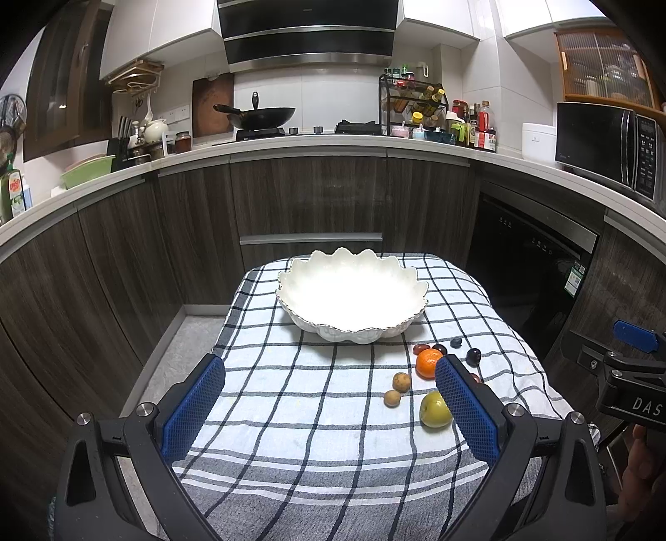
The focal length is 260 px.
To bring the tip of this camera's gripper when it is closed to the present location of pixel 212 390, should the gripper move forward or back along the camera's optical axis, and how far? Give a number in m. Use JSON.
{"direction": "back", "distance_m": 0.041}

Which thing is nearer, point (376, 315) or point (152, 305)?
point (376, 315)

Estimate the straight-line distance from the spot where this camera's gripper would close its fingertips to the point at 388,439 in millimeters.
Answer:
216

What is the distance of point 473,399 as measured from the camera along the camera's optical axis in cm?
7.2

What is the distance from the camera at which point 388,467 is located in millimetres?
225

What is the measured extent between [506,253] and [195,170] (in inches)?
46.85

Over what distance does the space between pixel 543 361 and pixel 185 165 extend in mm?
1413

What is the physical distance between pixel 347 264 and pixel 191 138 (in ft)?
4.25

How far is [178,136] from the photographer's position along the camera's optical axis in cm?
109.0

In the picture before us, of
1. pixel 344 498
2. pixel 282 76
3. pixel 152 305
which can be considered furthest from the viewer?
pixel 282 76

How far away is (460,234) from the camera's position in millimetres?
994

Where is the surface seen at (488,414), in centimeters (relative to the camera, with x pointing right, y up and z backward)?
(5.1, -4.2, -6.2)

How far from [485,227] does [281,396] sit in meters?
0.93

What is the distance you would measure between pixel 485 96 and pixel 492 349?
1183 mm

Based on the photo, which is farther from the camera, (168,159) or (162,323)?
(162,323)

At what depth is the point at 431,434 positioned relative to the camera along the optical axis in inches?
10.32

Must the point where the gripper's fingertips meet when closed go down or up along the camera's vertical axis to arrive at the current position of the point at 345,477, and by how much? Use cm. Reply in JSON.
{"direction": "down", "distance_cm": 17.5}

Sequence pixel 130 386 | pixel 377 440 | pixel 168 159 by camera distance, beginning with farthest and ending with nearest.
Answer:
pixel 168 159
pixel 130 386
pixel 377 440

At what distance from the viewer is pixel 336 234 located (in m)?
0.99

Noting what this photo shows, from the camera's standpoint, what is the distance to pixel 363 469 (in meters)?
0.23

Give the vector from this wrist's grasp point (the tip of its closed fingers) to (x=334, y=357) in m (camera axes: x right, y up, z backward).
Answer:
(0.007, -0.083, -0.266)

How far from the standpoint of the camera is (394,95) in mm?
984

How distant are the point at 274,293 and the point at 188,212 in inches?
26.34

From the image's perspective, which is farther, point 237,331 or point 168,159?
point 168,159

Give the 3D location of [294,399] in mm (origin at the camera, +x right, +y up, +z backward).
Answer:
(-49, -159, -323)

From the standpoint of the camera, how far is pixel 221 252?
1018 mm

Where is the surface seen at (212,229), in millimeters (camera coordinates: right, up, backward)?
(-482, 221, -961)
